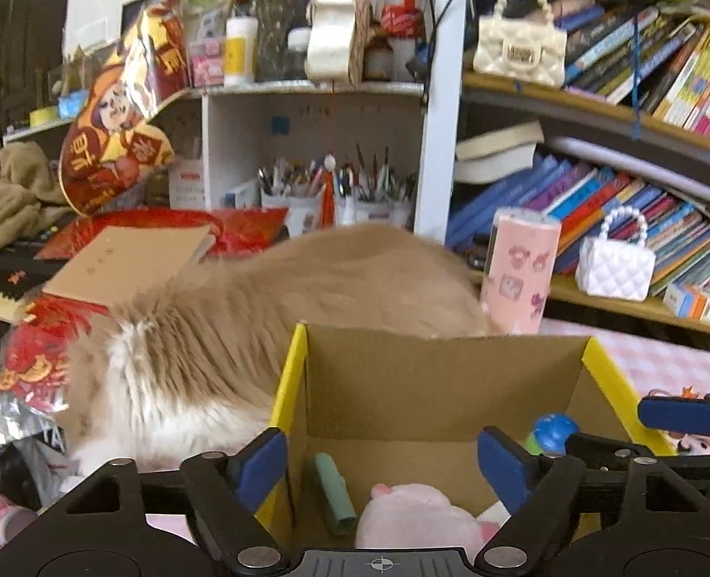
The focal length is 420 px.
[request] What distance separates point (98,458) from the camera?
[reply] About 28.5 cm.
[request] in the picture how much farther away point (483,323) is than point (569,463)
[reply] About 39.2 cm.
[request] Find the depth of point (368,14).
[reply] About 52.8 cm.
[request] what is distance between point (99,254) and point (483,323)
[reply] About 60.3 cm.
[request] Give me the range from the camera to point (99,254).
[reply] About 60.9 cm.
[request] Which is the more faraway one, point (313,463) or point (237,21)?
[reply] Point (237,21).
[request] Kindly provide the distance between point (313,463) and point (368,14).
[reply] About 59.2 cm.
